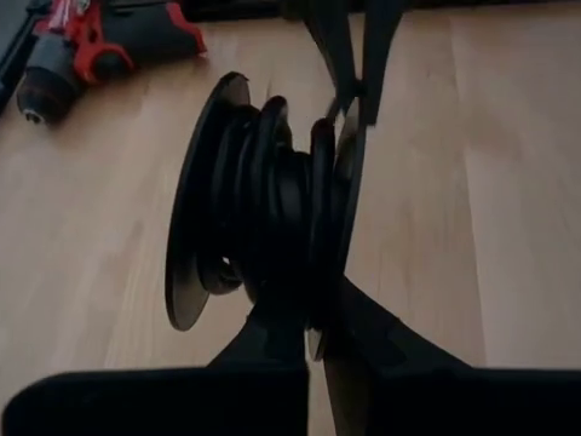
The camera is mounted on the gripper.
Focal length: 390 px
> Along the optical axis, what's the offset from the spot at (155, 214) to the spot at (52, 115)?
51 mm
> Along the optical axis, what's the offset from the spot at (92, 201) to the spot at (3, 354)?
-55 mm
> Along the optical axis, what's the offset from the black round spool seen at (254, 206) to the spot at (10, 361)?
187 mm
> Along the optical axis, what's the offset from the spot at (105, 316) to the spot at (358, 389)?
-224 mm
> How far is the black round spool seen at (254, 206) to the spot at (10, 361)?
296 mm
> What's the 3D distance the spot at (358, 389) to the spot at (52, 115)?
419 mm
